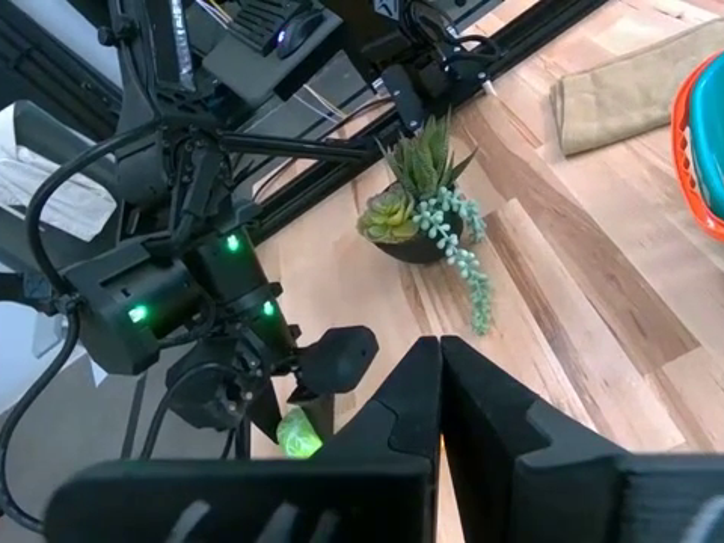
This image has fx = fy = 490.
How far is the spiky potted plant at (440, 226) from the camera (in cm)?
48.6
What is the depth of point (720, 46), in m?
0.46
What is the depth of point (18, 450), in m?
2.85
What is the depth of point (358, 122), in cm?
78.2
